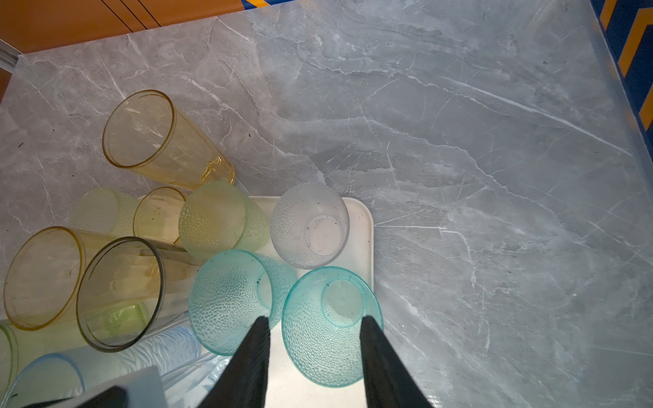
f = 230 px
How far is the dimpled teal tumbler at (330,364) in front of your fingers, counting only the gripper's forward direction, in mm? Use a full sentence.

Only counting the approach direction, the dimpled teal tumbler at (330,364) is forward of the fingertip plane by 41 millimeters.

